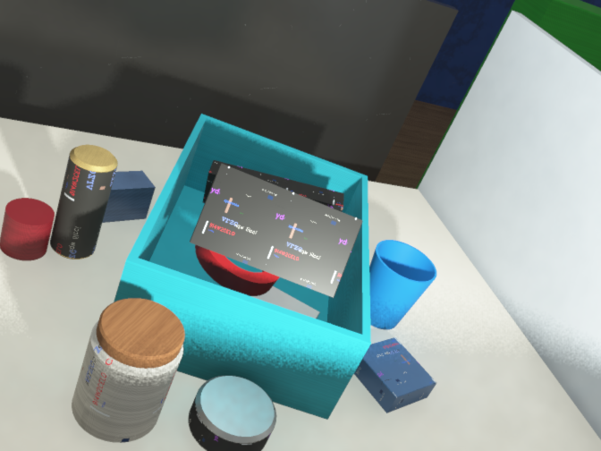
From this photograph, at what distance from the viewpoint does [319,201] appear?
0.93 m

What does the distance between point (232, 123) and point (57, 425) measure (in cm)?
79.9

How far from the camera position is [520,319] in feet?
3.60

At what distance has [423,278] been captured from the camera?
3.139 ft

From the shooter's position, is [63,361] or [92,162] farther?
[92,162]

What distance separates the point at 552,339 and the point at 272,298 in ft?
1.49

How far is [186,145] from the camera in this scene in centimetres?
92.3

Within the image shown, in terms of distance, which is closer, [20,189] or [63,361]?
[63,361]

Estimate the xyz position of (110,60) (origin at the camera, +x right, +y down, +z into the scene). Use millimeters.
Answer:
(-324, -281, 1206)

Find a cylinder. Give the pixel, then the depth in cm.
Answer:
[26,229], 79.1 cm

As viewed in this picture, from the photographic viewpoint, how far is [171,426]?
69.9 centimetres

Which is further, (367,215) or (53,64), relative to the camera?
(53,64)

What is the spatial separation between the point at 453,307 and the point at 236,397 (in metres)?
0.47

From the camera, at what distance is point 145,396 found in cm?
62.8

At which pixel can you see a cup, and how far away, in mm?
(393,286), 906 mm

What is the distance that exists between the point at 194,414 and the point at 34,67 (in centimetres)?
74.2

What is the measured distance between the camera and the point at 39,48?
1160 millimetres

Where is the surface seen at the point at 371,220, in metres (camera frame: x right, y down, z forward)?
(0.121, -0.008, 1.198)

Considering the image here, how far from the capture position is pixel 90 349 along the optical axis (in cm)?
62.1

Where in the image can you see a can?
(83, 201)

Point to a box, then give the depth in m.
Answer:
[393,375], 0.841 m
